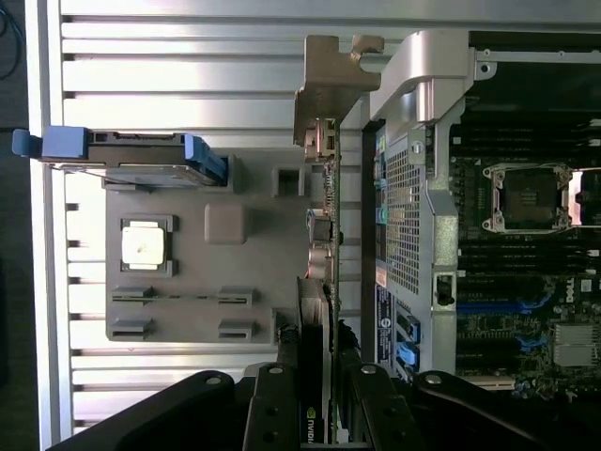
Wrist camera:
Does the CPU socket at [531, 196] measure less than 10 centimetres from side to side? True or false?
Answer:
true
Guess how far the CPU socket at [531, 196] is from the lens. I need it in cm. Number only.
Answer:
39.1
